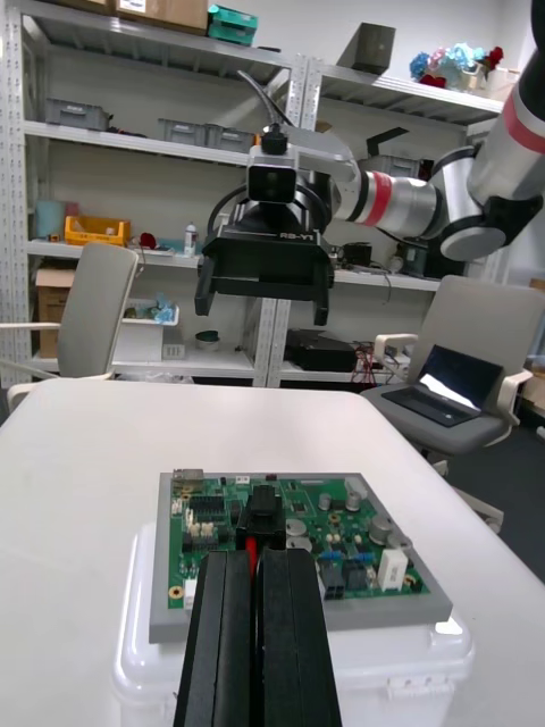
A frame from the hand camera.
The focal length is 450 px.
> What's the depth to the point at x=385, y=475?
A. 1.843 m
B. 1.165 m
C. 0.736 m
C. 0.736 m
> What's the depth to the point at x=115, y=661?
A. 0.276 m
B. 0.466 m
A. 0.276 m
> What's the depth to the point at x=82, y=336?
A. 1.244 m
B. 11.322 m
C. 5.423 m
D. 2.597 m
A. 1.244 m
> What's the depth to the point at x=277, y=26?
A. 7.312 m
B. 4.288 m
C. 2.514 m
C. 2.514 m
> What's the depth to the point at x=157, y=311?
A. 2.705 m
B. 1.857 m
A. 2.705 m
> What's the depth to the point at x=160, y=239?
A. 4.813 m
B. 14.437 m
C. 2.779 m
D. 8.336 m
C. 2.779 m
